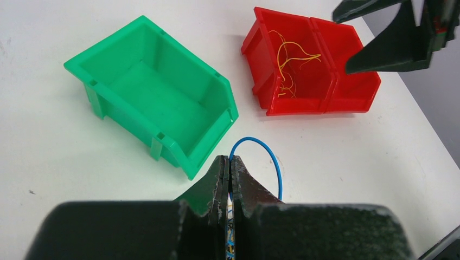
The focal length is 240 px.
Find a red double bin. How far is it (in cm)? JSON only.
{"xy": [332, 91], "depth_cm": 40.8}
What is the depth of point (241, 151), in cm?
36.6
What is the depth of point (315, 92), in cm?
42.9
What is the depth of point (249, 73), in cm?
43.8
